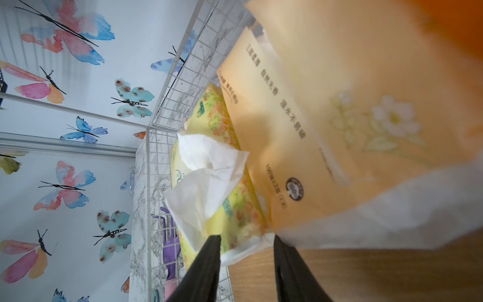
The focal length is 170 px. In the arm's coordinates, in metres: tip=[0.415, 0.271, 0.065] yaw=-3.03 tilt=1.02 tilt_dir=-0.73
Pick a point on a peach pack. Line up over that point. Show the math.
Peach pack: pixel (326, 117)
Spot straight below the gripper: (243, 246)
Offset right in the image ≈ 0.052 m
Offset up in the image ≈ 0.056 m
Image right, in the arm's axes = (cos(yaw), sin(yaw)) = (cos(-3.03), sin(-3.03)) = (-0.994, -0.111)
Image up, in the arm's axes = (-sin(yaw), cos(yaw)) = (0.111, -0.994)
Move = offset right × image right + offset up × image up = 0.052 × (-0.994, -0.111) + 0.056 × (0.111, -0.994) = (-0.045, -0.061) m
Goal = tip + move = (0.415, 0.271) + (-0.045, -0.061) = (0.370, 0.210) m
Length of the move = √((-0.045)² + (-0.061)²) = 0.076 m
Lined up to begin with (within 0.02 m)? 0.076 ≥ 0.02, so no
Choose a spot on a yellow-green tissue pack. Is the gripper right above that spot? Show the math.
Yellow-green tissue pack: pixel (235, 209)
Spot straight below the gripper: (243, 246)
Offset right in the image ≈ -0.005 m
Offset up in the image ≈ 0.019 m
Image right, in the arm's axes = (cos(yaw), sin(yaw)) = (cos(-3.03), sin(-3.03)) = (-0.994, -0.111)
Image up, in the arm's axes = (-sin(yaw), cos(yaw)) = (0.111, -0.994)
Move = offset right × image right + offset up × image up = -0.005 × (-0.994, -0.111) + 0.019 × (0.111, -0.994) = (0.007, -0.018) m
Goal = tip + move = (0.415, 0.271) + (0.007, -0.018) = (0.422, 0.253) m
Length of the move = √(0.007² + (-0.018)²) = 0.019 m
Lined up (within 0.02 m)? 0.019 < 0.02, so yes
